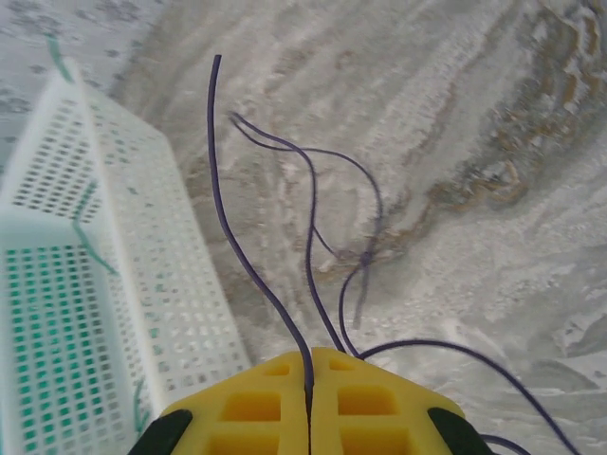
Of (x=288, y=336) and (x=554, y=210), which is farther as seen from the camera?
(x=288, y=336)

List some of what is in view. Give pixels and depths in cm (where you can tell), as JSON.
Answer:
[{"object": "dark cable", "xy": [211, 123]}, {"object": "white basket", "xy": [171, 284], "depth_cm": 25.1}]

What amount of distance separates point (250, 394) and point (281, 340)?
8.38 inches

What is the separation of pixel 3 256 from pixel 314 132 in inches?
15.08

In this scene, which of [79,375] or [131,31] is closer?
[79,375]

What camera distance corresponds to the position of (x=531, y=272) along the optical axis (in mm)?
181

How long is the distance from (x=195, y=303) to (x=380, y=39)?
223 millimetres

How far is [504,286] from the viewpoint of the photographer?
188 millimetres

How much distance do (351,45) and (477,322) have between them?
19.7 cm

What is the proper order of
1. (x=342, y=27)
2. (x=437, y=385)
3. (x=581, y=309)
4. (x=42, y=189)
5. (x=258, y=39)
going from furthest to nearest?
(x=42, y=189)
(x=258, y=39)
(x=342, y=27)
(x=437, y=385)
(x=581, y=309)

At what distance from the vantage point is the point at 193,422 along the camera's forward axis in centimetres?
6.0

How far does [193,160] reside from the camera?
36.4 centimetres

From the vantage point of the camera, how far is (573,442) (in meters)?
0.166

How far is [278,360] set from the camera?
8.3 cm

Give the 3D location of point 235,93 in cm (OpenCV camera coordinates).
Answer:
(-6.2, -12.1, 33.2)

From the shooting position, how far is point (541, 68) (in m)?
0.185

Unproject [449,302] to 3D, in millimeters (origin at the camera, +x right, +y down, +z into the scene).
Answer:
(80, 41, 204)

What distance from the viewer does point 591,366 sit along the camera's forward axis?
164mm
